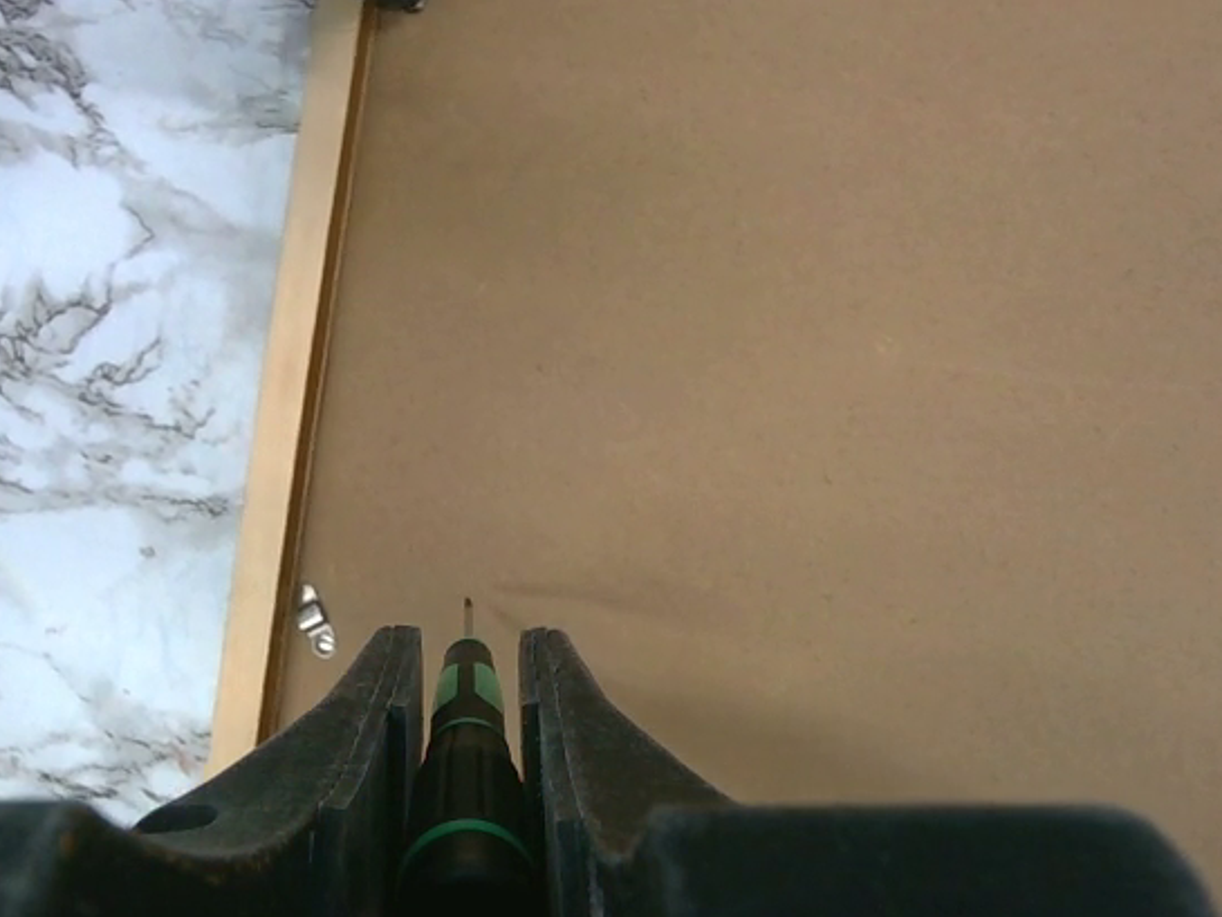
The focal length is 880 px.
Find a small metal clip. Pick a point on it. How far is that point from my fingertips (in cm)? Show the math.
Where the fingertips would meet: pixel (478, 653), depth ≈ 14.9 cm
Small metal clip: pixel (312, 619), depth ≈ 25.7 cm
Forward = object depth - fingertip depth = 25.7 - 14.9 = 10.8 cm
Right of the fingertips ≈ -5.3 cm
Down from the fingertips ≈ 0.5 cm
Total distance = sqrt(forward^2 + right^2 + down^2) = sqrt(10.8^2 + (-5.3)^2 + 0.5^2) = 12.0 cm
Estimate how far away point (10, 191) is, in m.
0.305
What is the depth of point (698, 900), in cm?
3.2
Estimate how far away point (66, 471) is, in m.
0.295
